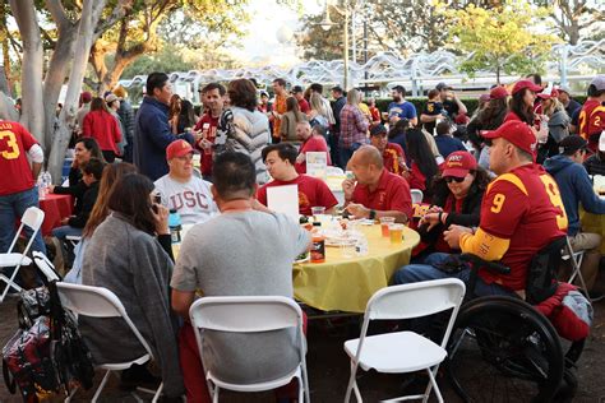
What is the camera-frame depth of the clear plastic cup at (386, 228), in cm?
420.3
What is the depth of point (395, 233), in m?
4.004
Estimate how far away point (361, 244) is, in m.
3.847
